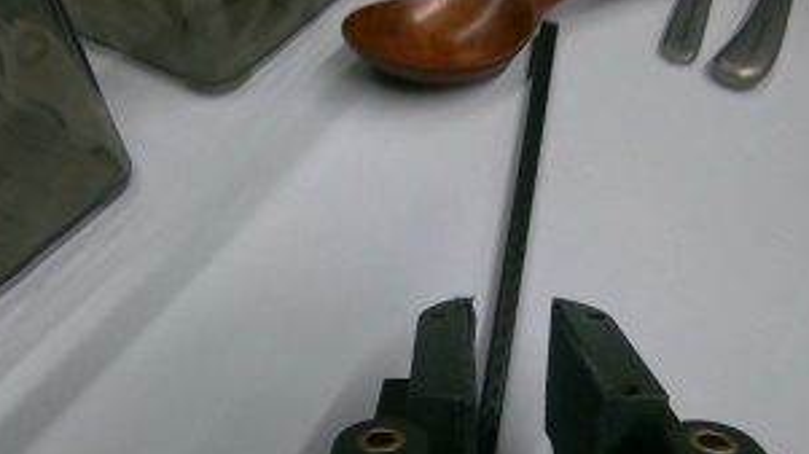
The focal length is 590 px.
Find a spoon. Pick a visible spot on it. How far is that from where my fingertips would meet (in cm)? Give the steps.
Where the fingertips would meet: pixel (509, 350), depth ≈ 11.4 cm
Spoon: pixel (442, 36), depth ≈ 17.4 cm
Forward = object depth - fingertip depth = 17.4 - 11.4 = 6.0 cm
Right of the fingertips ≈ -1.5 cm
Down from the fingertips ≈ -9.0 cm
Distance = √(forward² + right² + down²) = √(6.0² + (-1.5)² + (-9.0)²) = 10.9 cm
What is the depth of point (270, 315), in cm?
13.3
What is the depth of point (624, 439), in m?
0.07
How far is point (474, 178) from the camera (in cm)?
16.4
